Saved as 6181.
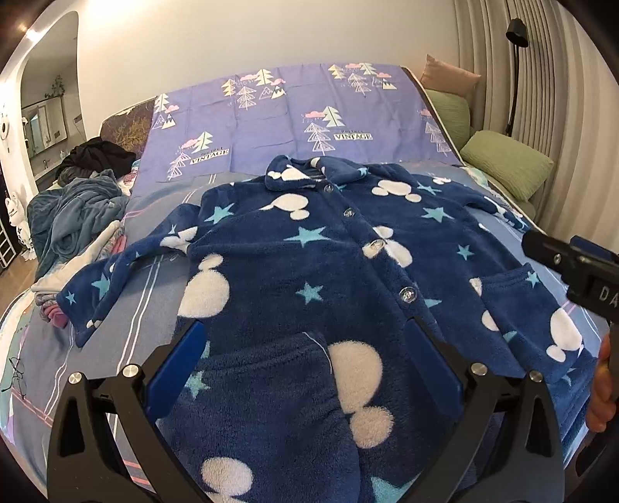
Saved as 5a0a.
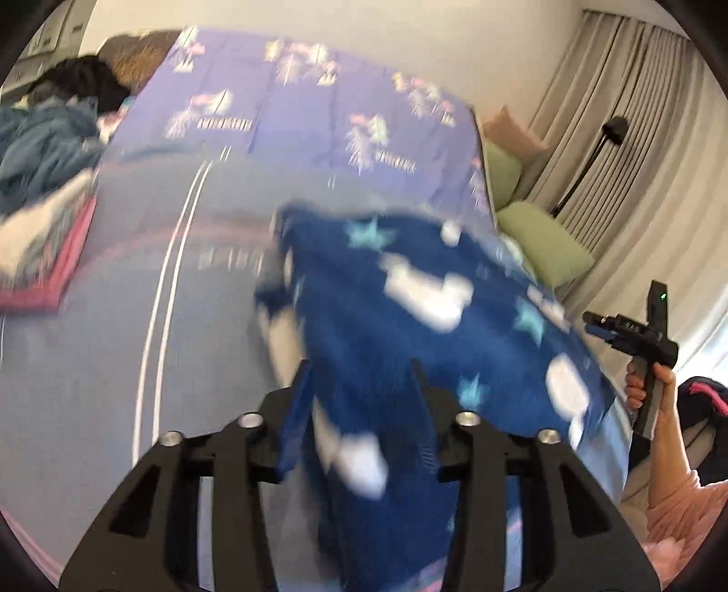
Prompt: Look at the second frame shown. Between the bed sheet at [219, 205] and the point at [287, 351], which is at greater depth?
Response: The bed sheet at [219, 205].

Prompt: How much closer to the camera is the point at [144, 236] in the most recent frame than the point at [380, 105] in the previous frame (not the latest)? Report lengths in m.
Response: 0.729 m.

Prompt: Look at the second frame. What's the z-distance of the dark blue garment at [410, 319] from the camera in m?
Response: 0.186 m.

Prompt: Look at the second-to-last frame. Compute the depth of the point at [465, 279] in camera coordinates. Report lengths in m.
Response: 0.213 m.

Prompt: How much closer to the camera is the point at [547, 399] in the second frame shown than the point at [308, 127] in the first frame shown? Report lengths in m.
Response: 0.717 m.

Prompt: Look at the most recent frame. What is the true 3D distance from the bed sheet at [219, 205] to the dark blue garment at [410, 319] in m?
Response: 0.273 m.

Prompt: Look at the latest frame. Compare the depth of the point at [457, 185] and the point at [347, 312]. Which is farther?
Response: The point at [457, 185].

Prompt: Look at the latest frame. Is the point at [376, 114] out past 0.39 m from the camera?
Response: Yes.

